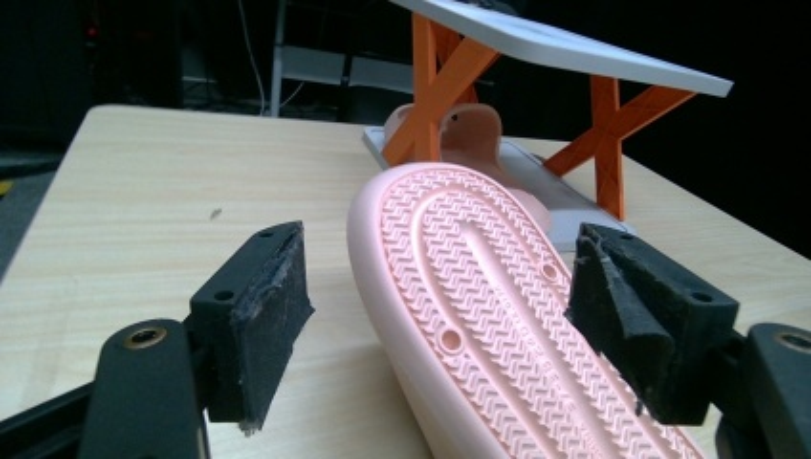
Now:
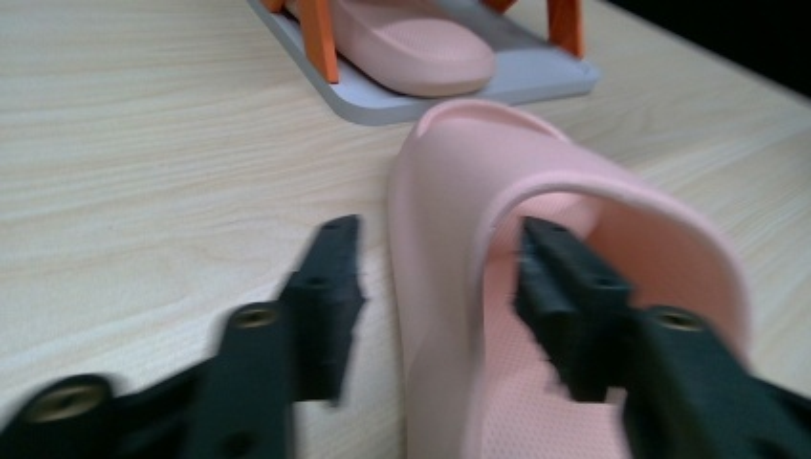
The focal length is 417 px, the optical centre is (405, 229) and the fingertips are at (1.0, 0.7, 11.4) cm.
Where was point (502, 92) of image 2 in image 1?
[555, 243]
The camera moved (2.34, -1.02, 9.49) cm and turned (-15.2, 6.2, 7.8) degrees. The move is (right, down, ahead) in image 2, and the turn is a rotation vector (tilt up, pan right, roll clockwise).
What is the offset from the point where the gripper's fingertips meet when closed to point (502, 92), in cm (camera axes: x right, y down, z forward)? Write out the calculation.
Same point in image 1: (555, 243)
Lens distortion: small
Without the rotation = (555, 243) rotated by (15.2, -6.2, -7.8) degrees = (503, 114)
Parallax in y = 114 - 92 = 22 px
Pixels from centre = 114 - 229 = -115 px
Depth = (focal length * move down - pixels from centre * move ahead) / parallax = (417 * (-1.02) - (-115) * 9.49) / 22 = (-425.34 - (-1091.35)) / 22 = 666.01 / 22 = 30.3 cm
Right of the camera = (x - centre x) * depth / focal length = (502 - 405) * 30.3 / 417 = 7.0 cm
Down from the camera = (y - centre y) * depth / focal length = (92 - 229) * 30.3 / 417 = -10.0 cm
Offset = (right, down, depth) - fingertips = (7.0, -10.0, 30.3) - (1.0, 0.7, 11.4) = (6.0, -10.7, 18.9) cm
Between the fingers? no
